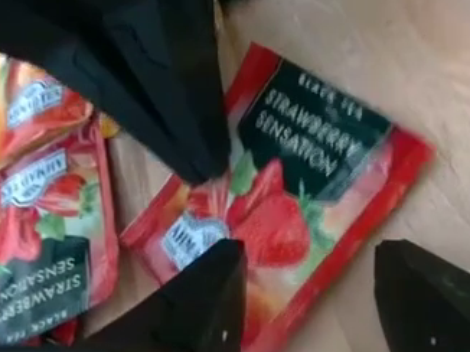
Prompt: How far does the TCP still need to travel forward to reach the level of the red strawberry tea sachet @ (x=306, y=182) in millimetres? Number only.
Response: 9

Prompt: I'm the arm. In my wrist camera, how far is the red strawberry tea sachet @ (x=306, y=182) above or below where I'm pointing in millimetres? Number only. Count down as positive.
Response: -14

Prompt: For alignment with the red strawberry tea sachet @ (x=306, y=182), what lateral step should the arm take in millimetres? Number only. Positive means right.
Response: -1

